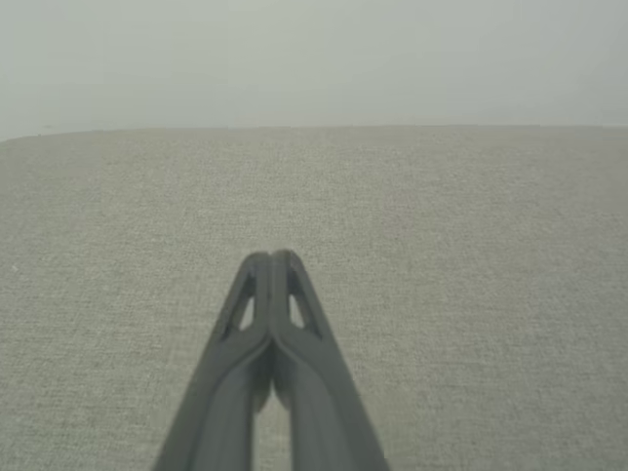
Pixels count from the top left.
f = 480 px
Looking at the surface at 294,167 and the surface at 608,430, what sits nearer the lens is the surface at 608,430.
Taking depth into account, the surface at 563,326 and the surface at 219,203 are 23.0 cm apart.
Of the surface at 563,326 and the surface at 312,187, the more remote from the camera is the surface at 312,187.
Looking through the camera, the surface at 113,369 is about 22.7 cm away.
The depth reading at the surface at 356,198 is 34.8 cm.
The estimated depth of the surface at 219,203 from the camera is 34.5 cm.
